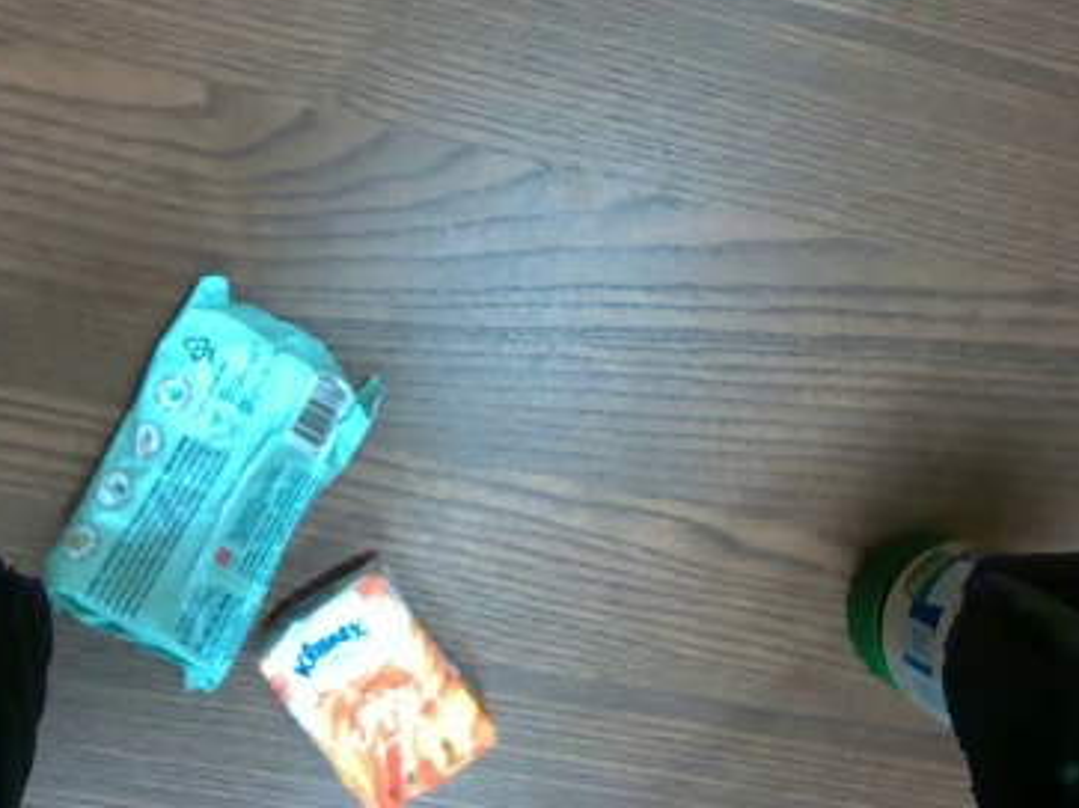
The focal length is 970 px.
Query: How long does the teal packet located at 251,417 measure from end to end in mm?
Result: roughly 114 mm
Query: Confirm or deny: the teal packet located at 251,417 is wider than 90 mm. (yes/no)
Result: no
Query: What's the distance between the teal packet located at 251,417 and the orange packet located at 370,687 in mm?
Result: roughly 101 mm
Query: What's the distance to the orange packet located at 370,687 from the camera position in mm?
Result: roughly 328 mm
